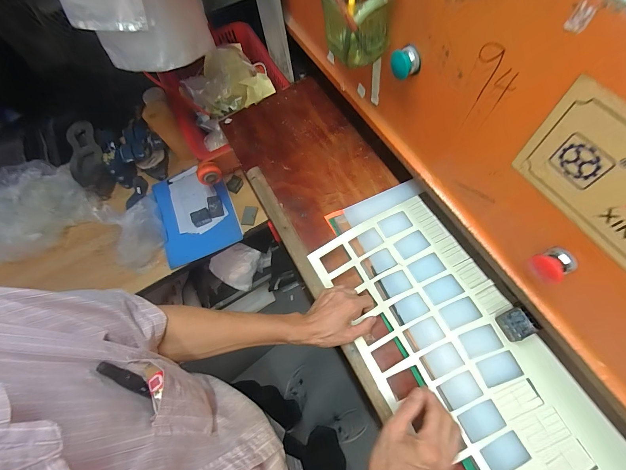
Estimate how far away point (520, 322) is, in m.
0.455
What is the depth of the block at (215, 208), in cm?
90.7
